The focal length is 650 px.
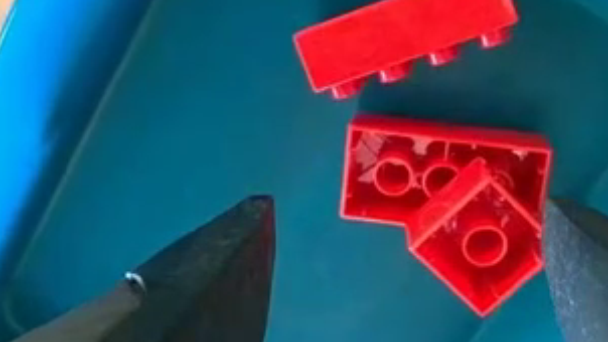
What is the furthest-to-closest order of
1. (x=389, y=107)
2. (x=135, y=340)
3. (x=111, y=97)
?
(x=111, y=97), (x=389, y=107), (x=135, y=340)

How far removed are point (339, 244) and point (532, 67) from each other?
0.316 feet

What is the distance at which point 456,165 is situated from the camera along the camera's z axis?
8.03 inches

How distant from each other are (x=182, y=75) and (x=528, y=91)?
0.410 ft

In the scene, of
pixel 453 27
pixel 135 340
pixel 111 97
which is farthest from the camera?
pixel 111 97

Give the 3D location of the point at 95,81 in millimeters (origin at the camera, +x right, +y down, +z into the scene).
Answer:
(-76, -33, 244)

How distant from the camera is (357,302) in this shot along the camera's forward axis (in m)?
0.26

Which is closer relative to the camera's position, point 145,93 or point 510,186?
point 510,186

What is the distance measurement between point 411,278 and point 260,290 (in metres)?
0.16

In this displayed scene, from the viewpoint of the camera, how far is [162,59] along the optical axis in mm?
243

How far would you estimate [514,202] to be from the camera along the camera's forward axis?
0.615 feet

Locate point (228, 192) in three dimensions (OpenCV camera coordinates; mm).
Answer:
(-28, 8, 253)

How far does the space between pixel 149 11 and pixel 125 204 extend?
0.253 feet

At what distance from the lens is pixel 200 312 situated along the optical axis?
0.228ft

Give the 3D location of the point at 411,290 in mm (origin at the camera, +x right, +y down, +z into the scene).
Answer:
(41, 45, 249)

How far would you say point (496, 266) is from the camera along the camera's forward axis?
196 mm

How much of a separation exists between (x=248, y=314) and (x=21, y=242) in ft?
0.71

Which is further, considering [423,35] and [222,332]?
[423,35]

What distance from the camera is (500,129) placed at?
217 millimetres

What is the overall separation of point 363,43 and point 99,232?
0.463 feet

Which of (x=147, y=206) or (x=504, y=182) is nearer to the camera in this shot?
(x=504, y=182)

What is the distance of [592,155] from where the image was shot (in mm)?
218

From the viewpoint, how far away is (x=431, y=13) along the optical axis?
7.26 inches
